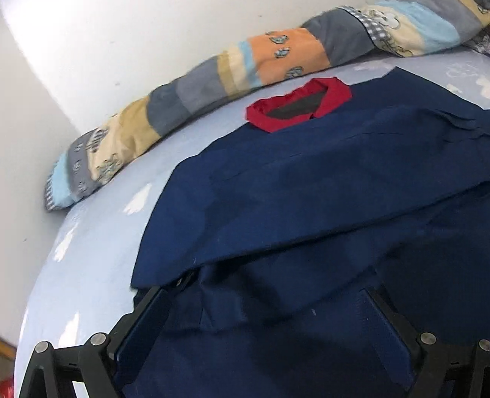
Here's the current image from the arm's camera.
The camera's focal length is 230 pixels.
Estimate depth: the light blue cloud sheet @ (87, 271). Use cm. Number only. 36
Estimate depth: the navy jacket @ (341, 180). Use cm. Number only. 19
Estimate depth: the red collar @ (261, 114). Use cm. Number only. 38
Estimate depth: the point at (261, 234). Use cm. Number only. 18
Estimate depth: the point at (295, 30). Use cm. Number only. 50
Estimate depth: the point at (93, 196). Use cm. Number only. 69
